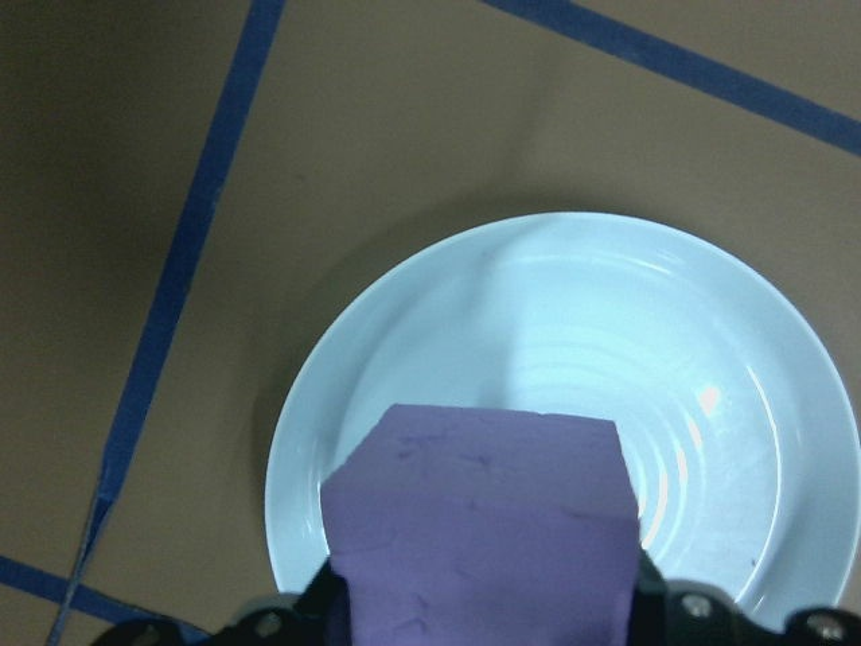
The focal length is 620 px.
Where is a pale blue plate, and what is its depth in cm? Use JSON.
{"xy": [645, 378], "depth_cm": 21.0}
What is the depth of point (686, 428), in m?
0.212
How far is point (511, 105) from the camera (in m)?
0.202
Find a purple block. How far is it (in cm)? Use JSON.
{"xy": [484, 525], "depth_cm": 11.5}
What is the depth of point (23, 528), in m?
0.221
